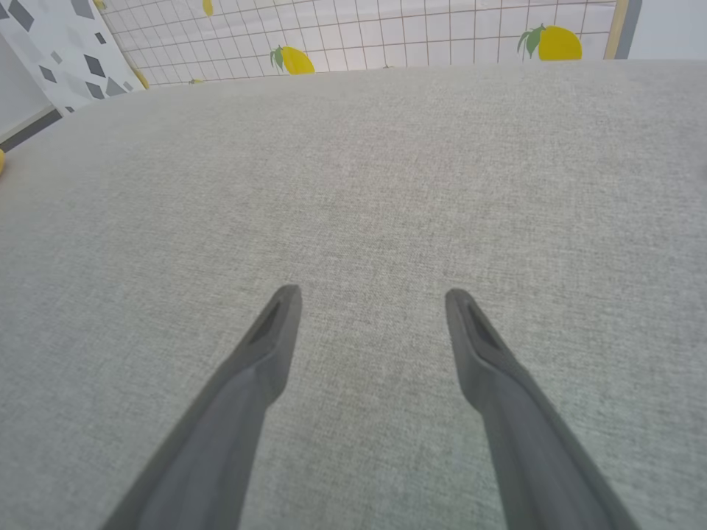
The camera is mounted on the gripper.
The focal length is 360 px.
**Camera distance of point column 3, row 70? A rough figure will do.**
58 in

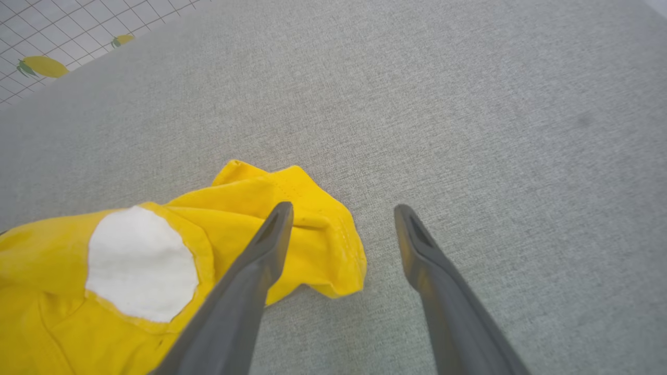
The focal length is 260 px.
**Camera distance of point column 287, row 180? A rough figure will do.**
6 in

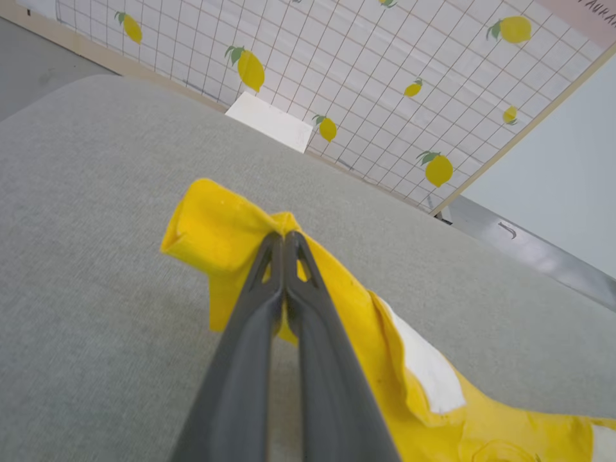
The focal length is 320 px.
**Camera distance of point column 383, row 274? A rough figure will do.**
12 in

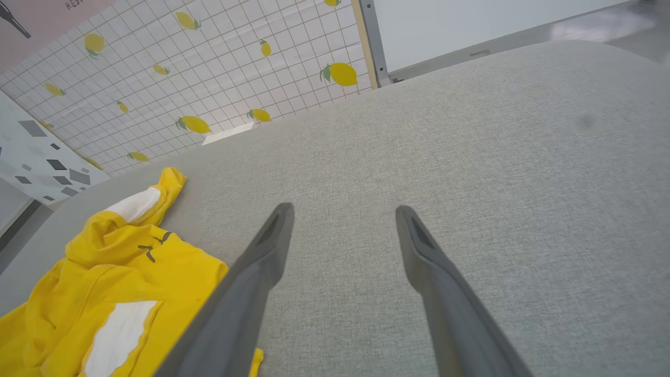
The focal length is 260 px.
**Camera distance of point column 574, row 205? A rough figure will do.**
7 in

